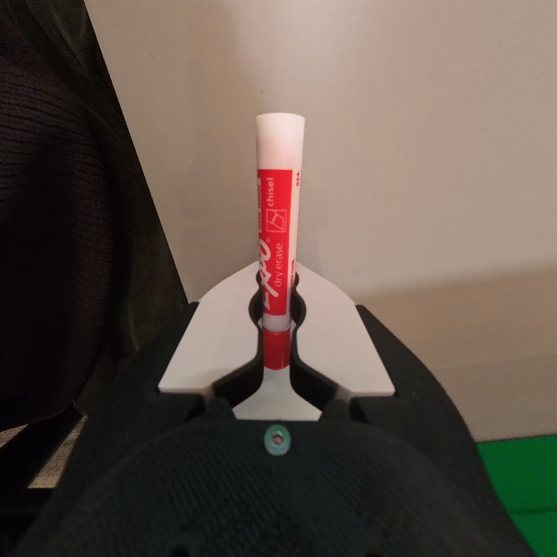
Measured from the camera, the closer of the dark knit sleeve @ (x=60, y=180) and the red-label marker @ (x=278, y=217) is the red-label marker.
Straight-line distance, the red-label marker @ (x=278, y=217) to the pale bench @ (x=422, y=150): 11.6 cm.
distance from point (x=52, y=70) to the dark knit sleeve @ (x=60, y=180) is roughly 8.6 cm
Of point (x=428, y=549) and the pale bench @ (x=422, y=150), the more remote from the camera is the pale bench @ (x=422, y=150).
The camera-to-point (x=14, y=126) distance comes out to 13.7 cm.
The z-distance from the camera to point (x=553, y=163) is 14.4 cm.
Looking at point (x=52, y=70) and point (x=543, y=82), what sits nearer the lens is point (x=543, y=82).
